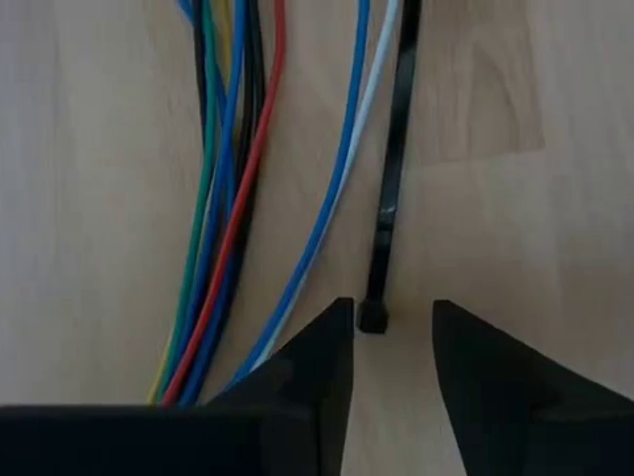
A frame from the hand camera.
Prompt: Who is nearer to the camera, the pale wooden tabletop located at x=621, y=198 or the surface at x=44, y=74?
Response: pale wooden tabletop located at x=621, y=198

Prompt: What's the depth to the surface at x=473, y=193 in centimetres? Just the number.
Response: 11

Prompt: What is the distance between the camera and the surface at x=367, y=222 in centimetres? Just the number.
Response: 11

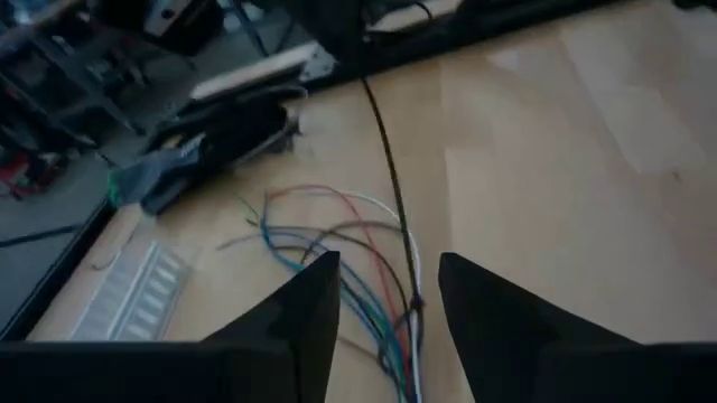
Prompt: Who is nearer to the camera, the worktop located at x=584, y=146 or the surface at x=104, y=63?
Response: worktop located at x=584, y=146

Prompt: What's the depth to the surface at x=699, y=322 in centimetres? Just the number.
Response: 19

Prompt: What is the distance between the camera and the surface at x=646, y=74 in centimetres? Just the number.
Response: 31

